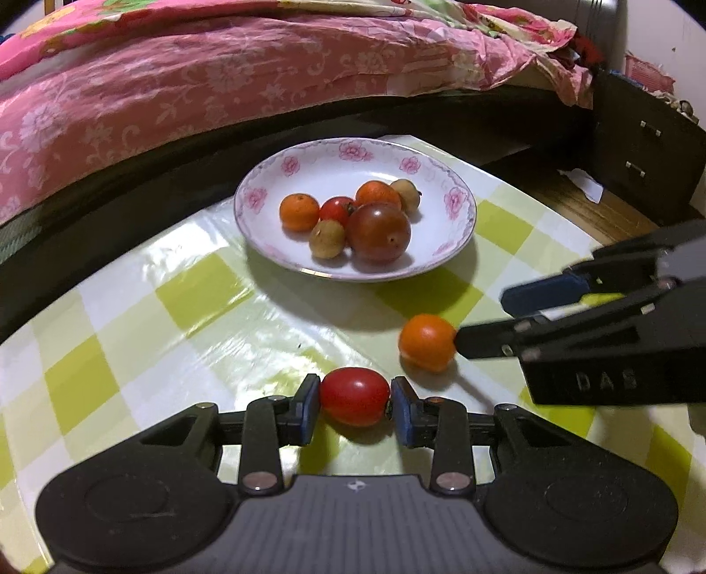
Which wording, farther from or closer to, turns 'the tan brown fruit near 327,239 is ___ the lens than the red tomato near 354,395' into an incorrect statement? Closer to.
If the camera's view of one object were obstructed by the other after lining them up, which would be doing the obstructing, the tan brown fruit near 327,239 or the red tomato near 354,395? The red tomato.
